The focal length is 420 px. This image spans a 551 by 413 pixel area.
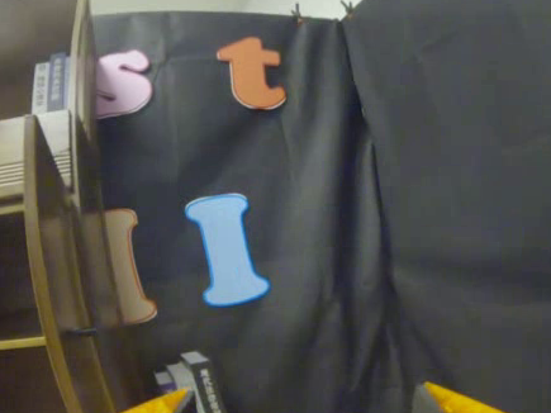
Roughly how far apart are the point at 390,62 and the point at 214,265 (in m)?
0.742

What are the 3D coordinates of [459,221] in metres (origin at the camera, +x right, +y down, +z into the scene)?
(0.385, 0.032, 0.792)

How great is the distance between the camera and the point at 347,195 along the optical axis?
102.9 cm

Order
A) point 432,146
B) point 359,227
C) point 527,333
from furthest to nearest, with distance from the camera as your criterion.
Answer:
point 359,227, point 432,146, point 527,333

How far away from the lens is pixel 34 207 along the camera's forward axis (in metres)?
0.272

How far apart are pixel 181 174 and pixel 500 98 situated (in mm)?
740

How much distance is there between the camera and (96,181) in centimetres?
80.4

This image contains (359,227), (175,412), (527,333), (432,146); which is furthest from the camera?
(359,227)

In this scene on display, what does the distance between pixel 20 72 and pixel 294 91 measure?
74.8cm

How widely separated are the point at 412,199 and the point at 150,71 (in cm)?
78.0

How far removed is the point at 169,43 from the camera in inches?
41.64

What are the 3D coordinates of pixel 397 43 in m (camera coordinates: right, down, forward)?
(0.312, -0.491, 0.960)

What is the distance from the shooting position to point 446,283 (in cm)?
82.3

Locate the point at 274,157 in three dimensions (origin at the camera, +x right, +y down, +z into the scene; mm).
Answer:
(-4, -143, 1043)

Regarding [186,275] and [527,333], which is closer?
[527,333]

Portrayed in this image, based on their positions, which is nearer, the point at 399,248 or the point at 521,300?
the point at 521,300

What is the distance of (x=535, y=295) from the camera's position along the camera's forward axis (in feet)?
2.021

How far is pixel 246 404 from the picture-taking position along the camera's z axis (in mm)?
850

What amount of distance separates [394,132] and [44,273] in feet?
2.961

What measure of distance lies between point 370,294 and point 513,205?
440mm

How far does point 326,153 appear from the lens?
1.040m

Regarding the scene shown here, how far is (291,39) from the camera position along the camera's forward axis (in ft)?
3.839
